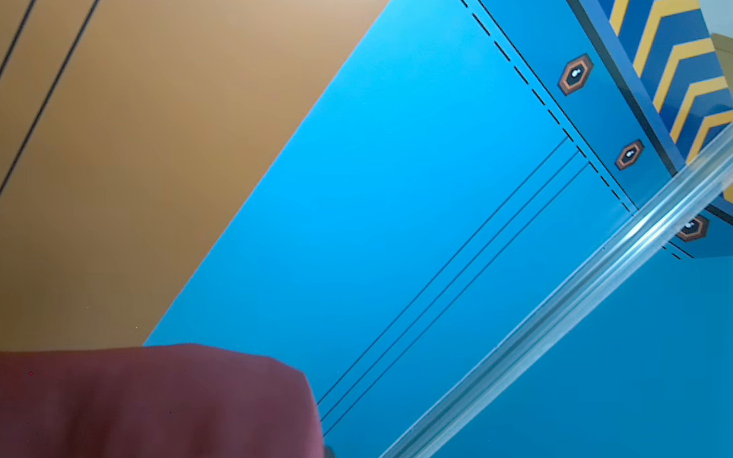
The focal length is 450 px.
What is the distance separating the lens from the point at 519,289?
0.783 metres

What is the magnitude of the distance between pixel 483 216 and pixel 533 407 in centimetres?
37.0

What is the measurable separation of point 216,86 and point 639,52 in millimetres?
512

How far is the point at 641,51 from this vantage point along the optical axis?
589 mm

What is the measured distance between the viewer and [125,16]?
329 mm

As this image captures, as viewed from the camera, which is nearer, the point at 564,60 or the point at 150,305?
the point at 150,305

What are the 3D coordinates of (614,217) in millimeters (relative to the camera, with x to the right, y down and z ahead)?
(387, -20, 773)

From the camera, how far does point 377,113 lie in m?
0.481

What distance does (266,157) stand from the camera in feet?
1.486

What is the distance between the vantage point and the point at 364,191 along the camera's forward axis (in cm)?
53.2

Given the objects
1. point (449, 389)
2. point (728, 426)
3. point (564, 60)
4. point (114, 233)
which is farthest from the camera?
point (449, 389)

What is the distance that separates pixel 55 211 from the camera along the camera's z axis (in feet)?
1.273

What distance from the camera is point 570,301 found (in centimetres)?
81.6

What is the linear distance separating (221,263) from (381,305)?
0.258m

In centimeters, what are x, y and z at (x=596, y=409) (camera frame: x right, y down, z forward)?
(34.9, 26.1, 75.7)

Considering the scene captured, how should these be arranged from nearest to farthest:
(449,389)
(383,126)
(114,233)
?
(114,233) < (383,126) < (449,389)

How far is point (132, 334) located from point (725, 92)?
859 millimetres

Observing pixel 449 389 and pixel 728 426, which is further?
pixel 449 389

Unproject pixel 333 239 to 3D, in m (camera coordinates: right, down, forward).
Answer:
(-0.045, 0.012, 0.555)

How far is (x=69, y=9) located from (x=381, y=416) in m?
0.761

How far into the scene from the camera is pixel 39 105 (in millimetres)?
335

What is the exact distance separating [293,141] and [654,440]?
0.645 metres

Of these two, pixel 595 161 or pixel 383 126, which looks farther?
pixel 595 161
